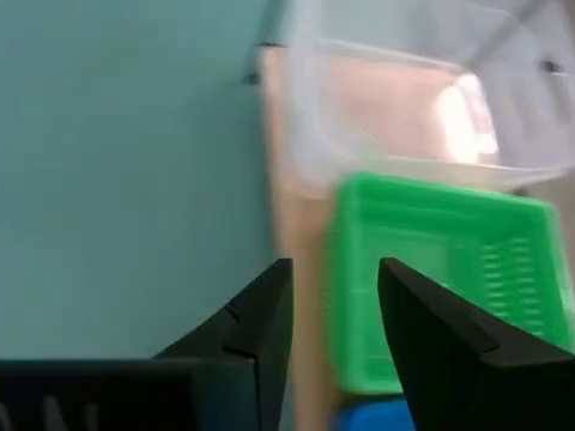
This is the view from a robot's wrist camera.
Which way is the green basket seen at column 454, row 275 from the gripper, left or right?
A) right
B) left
A
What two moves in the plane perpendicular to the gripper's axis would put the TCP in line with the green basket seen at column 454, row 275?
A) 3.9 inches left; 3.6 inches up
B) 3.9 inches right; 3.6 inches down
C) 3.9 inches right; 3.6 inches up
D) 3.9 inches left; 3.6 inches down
B
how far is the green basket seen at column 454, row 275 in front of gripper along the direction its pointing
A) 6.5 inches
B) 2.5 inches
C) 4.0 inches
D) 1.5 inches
A
